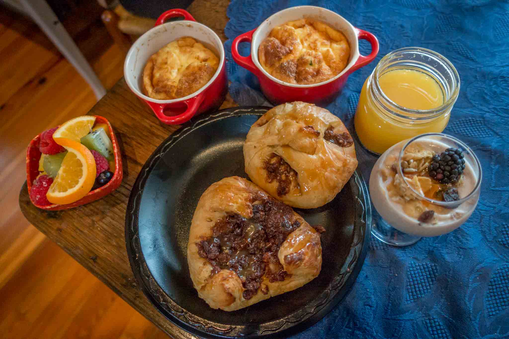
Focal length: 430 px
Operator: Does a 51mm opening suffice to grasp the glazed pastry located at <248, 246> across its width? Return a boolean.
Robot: False
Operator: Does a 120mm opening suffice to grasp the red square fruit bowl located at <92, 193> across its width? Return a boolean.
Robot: True
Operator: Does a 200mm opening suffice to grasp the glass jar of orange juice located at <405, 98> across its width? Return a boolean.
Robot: True
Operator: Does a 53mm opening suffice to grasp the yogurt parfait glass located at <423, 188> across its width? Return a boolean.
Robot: False
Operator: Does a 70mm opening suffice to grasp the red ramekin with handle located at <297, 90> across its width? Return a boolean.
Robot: False
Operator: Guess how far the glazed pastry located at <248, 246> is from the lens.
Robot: 37.6cm
